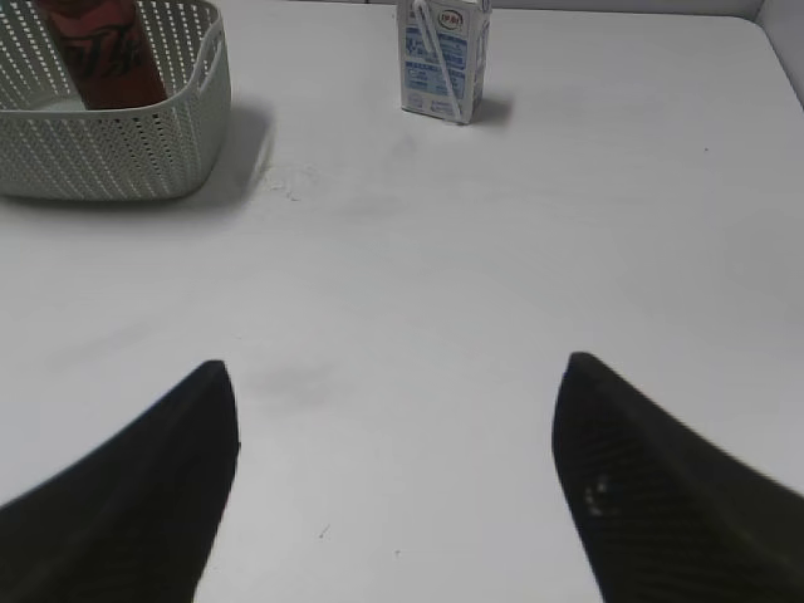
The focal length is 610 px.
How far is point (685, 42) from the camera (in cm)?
60.0
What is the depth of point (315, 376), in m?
0.383
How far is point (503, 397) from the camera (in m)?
0.371
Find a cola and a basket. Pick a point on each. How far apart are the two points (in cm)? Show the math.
Cola: at (107, 57), depth ≈ 39.8 cm
Basket: at (126, 150), depth ≈ 41.7 cm
Offset in the image plane ≈ 5.6 cm
Depth offset = 41.7 − 39.8 = 1.9 cm
Distance = √(offset in the image plane² + depth offset²) = √(5.6² + 1.9²) = 5.9 cm
